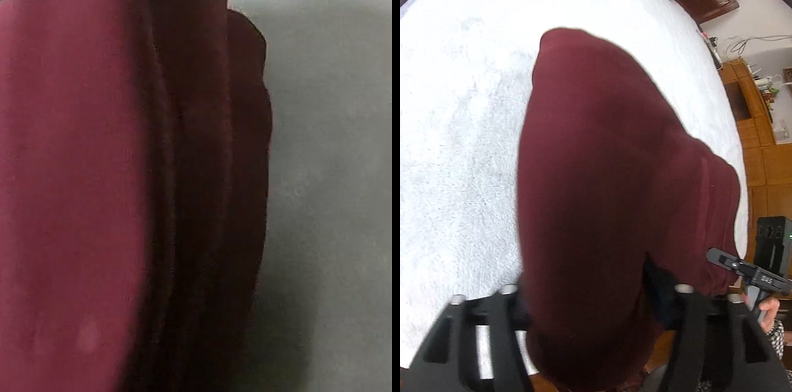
viewer distance to the spot at pixel (336, 74) (centimeters):
14.0
distance the spot at pixel (346, 373) to the spot at pixel (278, 325) (centimeters):
2.8
camera-to-spot at pixel (278, 325) distance (centimeters):
13.0
